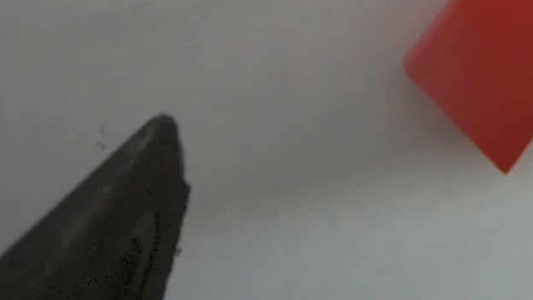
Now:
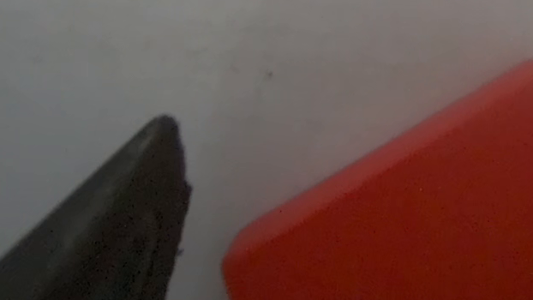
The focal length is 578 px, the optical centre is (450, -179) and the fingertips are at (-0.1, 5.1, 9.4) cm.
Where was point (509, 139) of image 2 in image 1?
out of view
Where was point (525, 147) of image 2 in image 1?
out of view
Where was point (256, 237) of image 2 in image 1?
[418, 44]
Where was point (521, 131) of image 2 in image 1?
out of view
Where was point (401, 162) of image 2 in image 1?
out of view
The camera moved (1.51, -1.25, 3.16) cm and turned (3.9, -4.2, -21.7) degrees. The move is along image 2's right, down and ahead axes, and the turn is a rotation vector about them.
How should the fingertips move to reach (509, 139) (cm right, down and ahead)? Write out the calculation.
Match in image 1: out of view, so can't triangulate
Depth by eye ~ 9.9 cm
Right of the camera ~ 1.0 cm
Down from the camera ~ 5.1 cm
Offset = (right, down, depth) - fingertips = (1.0, 5.1, 9.9) - (-0.1, 5.1, 9.4) = (1.1, 0.0, 0.5) cm
Between the fingers? yes
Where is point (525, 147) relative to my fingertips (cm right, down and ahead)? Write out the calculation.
Match in image 1: out of view, so can't triangulate
Depth by eye ~ 9.9 cm
Right of the camera ~ 1.3 cm
Down from the camera ~ 5.2 cm
Offset = (right, down, depth) - fingertips = (1.3, 5.2, 9.9) - (-0.1, 5.1, 9.4) = (1.4, 0.1, 0.5) cm
Between the fingers? yes
